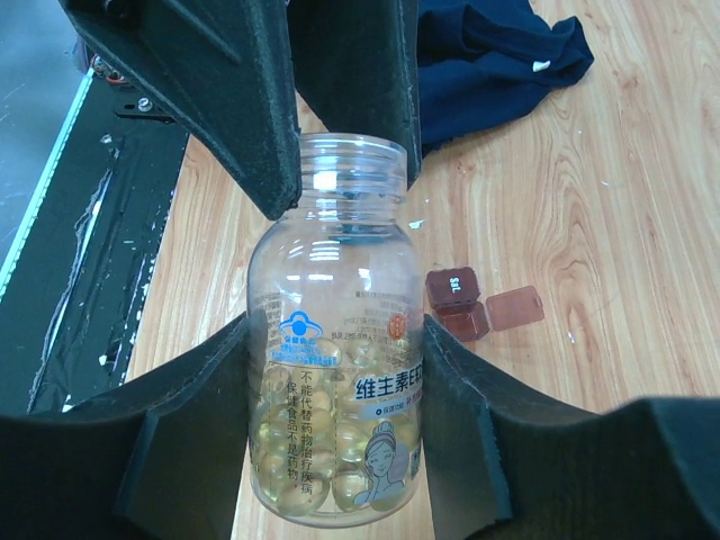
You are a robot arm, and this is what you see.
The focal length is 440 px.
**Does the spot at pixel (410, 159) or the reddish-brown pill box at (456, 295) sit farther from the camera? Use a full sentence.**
Comparing the spot at pixel (410, 159) with the reddish-brown pill box at (456, 295), the object at greater depth is the reddish-brown pill box at (456, 295).

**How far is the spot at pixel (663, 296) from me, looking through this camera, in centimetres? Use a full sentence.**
The range from the camera to the spot at pixel (663, 296) is 37.0 cm.

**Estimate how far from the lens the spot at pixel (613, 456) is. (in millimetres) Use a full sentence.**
Looking through the camera, the spot at pixel (613, 456) is about 39 mm away.

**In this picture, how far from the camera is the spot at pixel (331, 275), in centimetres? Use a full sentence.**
In camera coordinates, the spot at pixel (331, 275) has a depth of 10.5 cm.

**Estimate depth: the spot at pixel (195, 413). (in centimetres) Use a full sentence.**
In this image, the depth of the spot at pixel (195, 413) is roughly 8.7 cm.

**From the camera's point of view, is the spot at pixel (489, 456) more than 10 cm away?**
No

